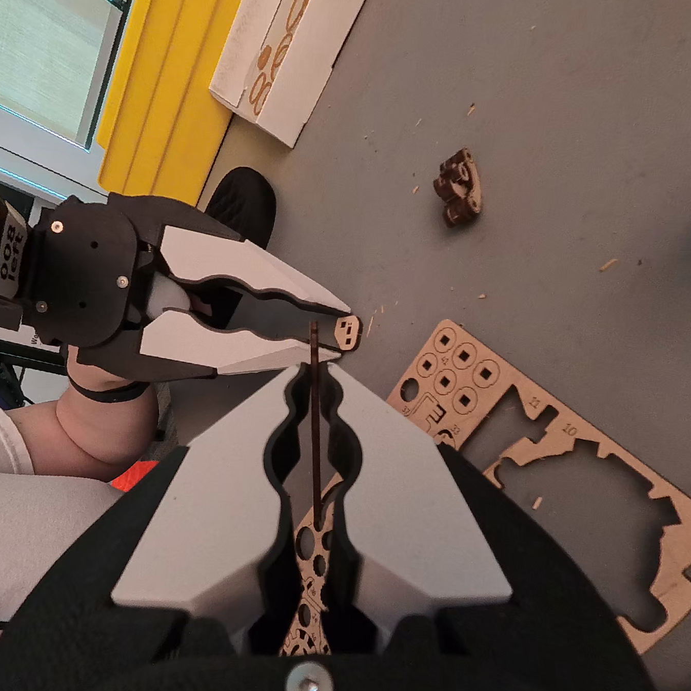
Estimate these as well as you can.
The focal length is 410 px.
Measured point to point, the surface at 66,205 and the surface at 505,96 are 8.2 in apart.
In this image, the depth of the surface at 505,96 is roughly 7.6 in.
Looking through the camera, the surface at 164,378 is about 8.0 in away.
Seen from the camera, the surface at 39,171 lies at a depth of 92.3 in.
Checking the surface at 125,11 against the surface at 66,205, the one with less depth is the surface at 66,205.
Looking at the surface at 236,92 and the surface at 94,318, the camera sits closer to the surface at 94,318.
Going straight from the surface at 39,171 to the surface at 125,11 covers 36.6 in.
